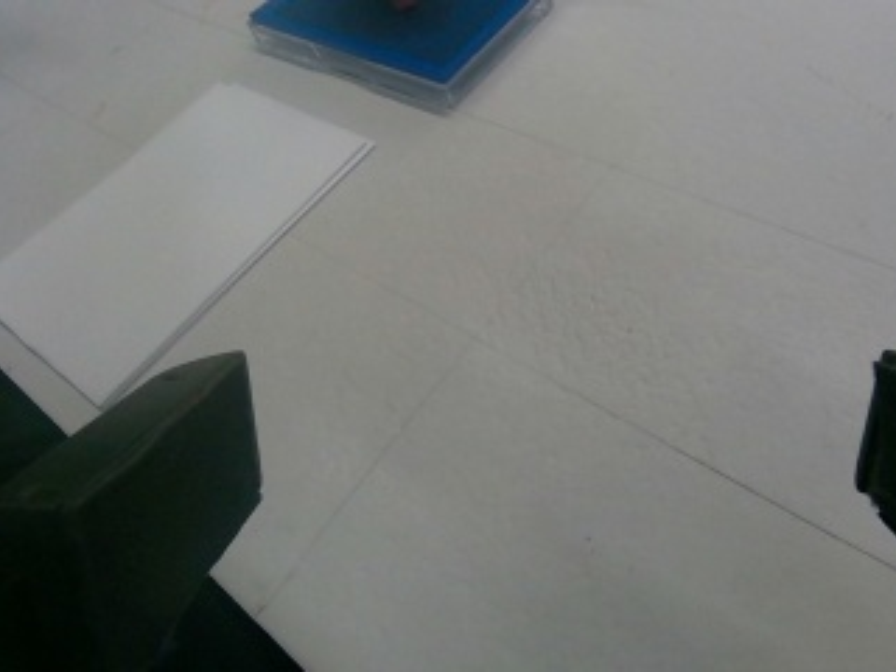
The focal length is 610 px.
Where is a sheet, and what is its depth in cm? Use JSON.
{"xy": [175, 239], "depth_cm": 25.9}
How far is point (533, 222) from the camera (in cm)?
23.3
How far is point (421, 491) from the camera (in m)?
0.185
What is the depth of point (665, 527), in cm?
16.9
